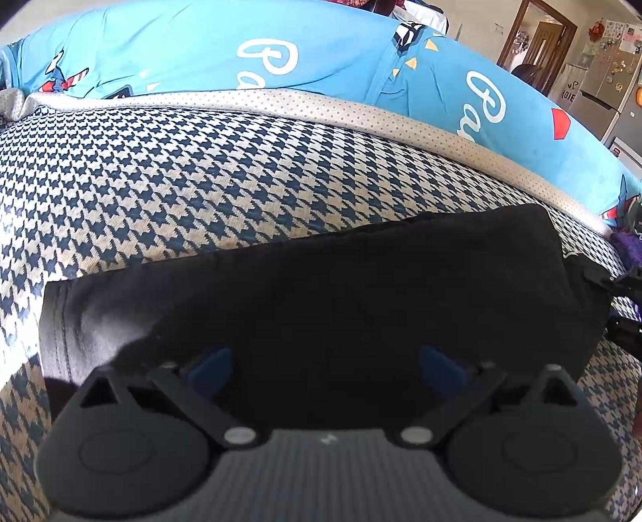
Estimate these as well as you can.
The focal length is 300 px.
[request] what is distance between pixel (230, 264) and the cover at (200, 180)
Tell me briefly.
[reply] About 11.2 centimeters apart.
